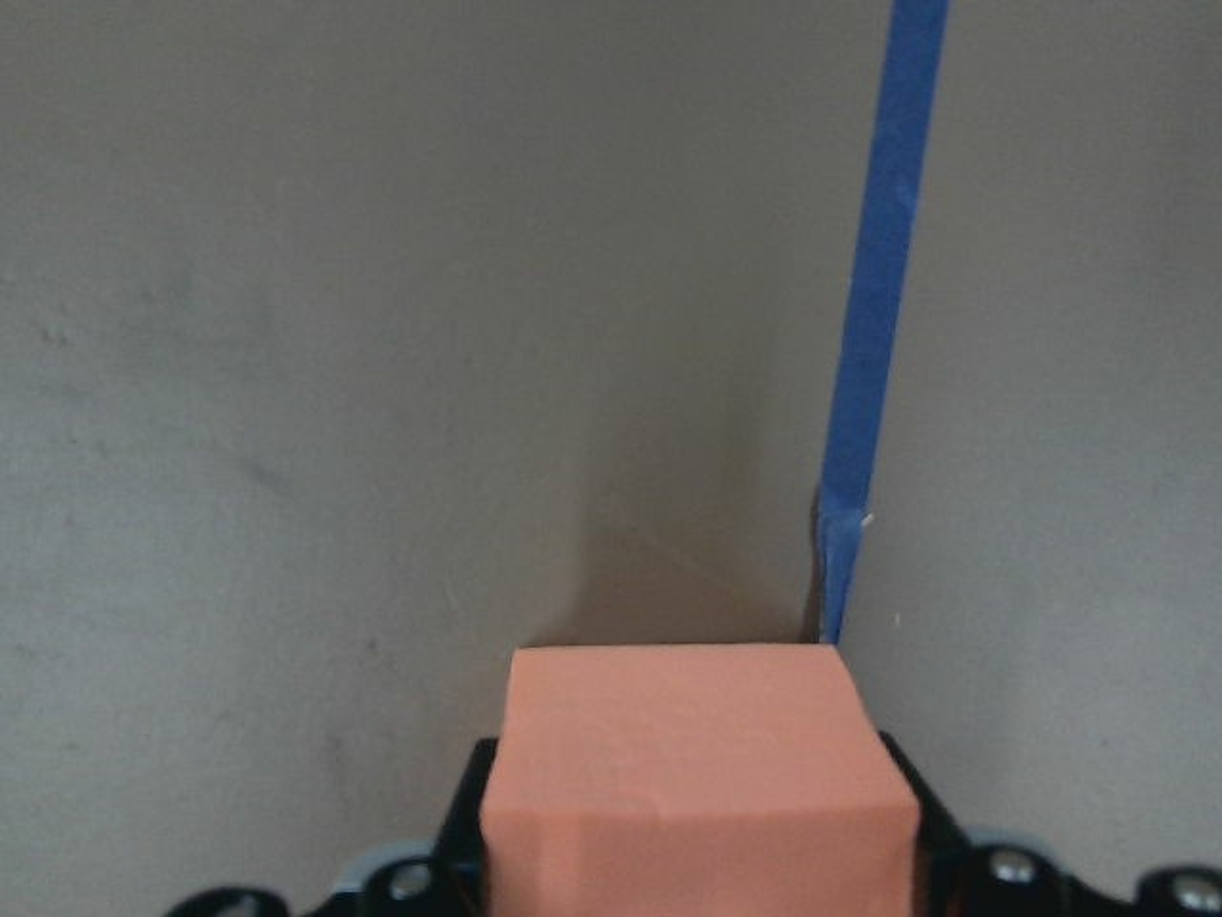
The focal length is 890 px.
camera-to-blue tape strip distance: 15.3 cm.
